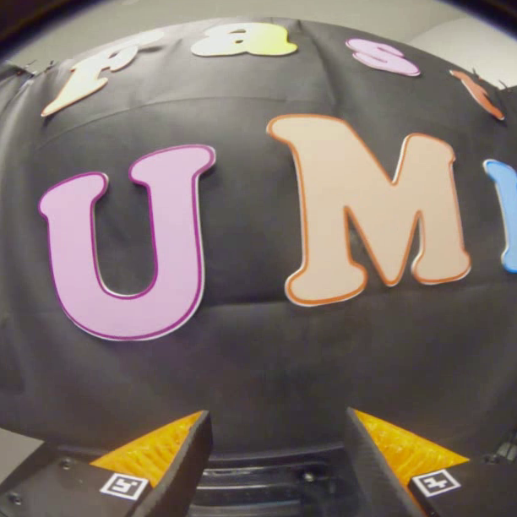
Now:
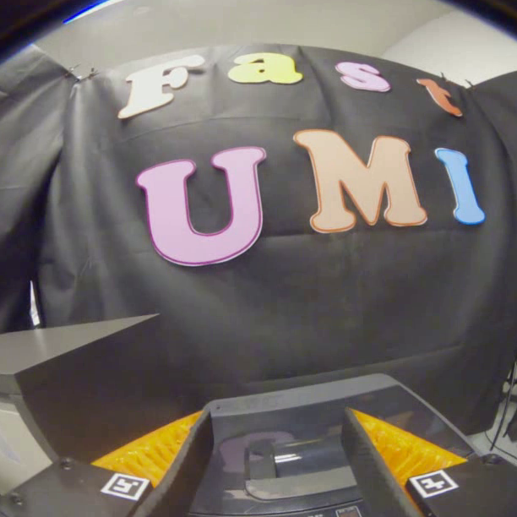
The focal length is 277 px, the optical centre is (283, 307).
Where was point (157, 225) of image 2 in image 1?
[61, 274]
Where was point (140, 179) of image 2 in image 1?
[43, 203]
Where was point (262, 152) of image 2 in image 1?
[209, 154]
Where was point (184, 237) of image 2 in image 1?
[95, 298]
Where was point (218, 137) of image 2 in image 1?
[149, 133]
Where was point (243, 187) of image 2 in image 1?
[175, 215]
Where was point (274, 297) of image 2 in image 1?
[223, 394]
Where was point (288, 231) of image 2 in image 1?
[249, 297]
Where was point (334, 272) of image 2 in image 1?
[318, 360]
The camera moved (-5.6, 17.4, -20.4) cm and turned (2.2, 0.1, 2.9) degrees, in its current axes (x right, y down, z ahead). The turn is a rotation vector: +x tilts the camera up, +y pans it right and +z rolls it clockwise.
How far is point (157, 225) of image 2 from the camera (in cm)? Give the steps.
Match in image 1: (61, 274)
Lens distortion: too large to triangulate
Depth: about 51.1 cm
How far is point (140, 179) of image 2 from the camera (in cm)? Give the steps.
Match in image 1: (43, 203)
Lens distortion: too large to triangulate
Depth: about 49.2 cm
